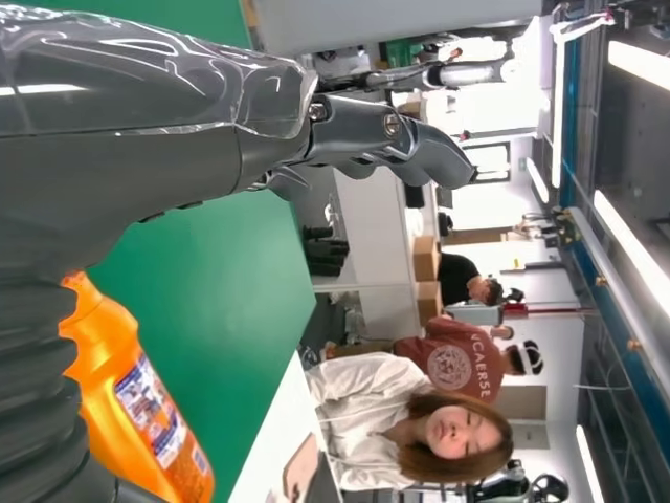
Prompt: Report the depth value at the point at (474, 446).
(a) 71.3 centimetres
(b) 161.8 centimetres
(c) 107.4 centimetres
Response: c

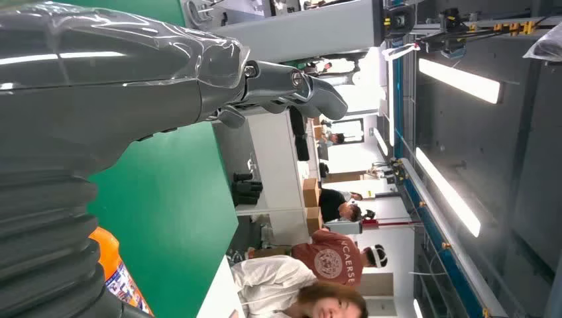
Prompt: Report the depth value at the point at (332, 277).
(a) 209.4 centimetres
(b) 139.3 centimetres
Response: a

